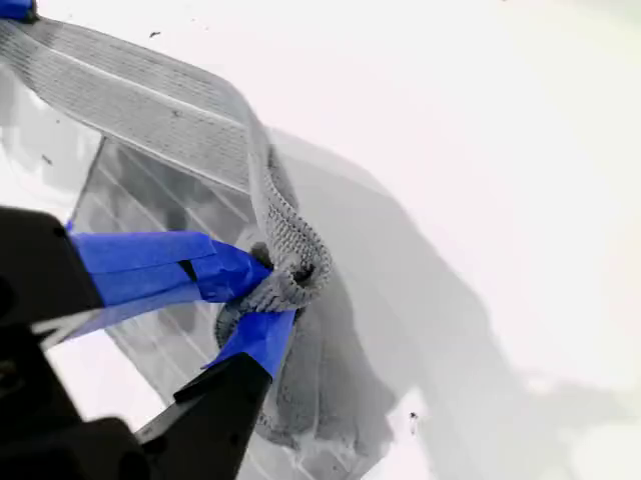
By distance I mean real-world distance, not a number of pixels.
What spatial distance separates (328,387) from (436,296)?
7.9 cm

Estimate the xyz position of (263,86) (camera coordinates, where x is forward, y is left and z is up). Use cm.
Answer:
(26.1, 3.5, 8.8)

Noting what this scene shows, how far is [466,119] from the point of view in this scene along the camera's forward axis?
0.689 ft

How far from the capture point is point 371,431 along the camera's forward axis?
24.3 centimetres

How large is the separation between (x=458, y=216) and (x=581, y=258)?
54 mm

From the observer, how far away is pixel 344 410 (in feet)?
0.806

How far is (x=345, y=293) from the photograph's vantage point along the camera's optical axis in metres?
0.246

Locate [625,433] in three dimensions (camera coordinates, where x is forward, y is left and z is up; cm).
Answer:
(19.0, -12.7, -8.2)

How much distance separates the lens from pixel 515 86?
19.9 cm

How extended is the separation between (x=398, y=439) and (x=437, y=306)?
2.89 inches

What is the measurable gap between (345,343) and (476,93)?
0.143 metres

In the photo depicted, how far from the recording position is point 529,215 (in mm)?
203

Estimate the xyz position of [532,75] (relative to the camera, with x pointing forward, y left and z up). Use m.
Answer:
(0.196, -0.090, 0.071)

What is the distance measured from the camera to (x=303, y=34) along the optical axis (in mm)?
245

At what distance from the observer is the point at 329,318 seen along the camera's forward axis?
252 mm

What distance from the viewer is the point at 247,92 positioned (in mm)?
266

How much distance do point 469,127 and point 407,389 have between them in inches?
5.24

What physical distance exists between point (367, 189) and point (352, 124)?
0.035 m
